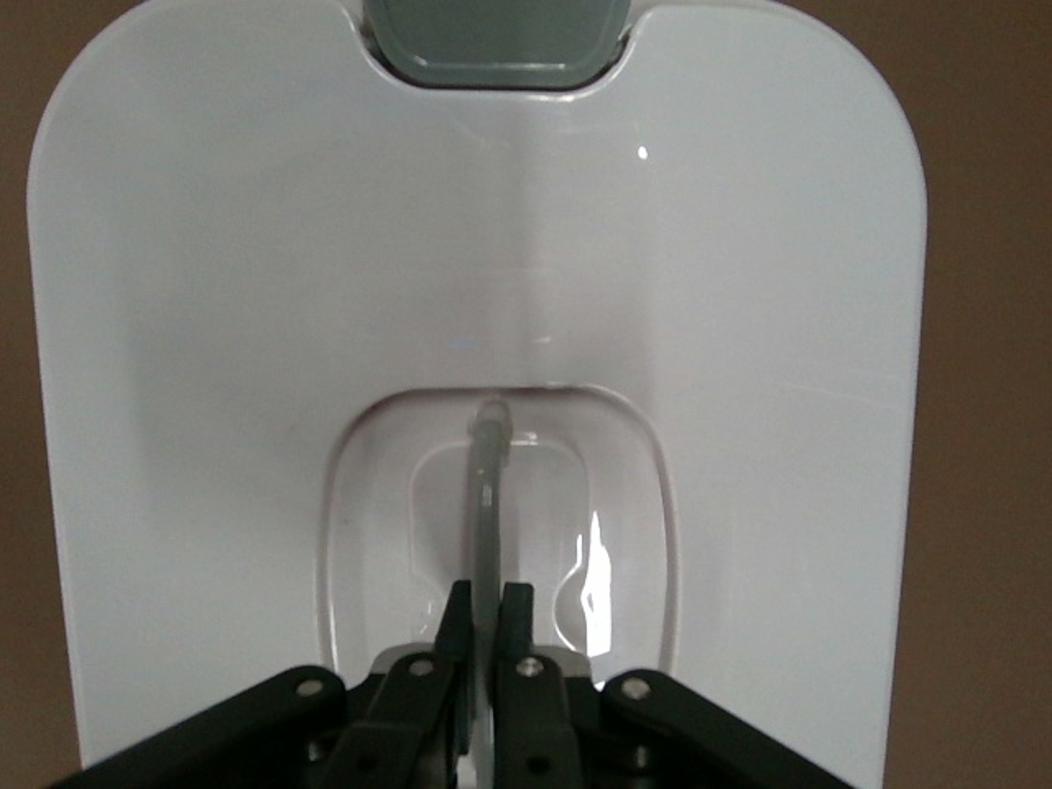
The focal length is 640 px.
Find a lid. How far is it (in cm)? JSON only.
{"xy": [247, 329], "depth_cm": 18.1}
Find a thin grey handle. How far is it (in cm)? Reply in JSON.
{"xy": [487, 477], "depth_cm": 18.3}
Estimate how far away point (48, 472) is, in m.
0.179
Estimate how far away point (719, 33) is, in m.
0.166
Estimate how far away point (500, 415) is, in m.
0.189
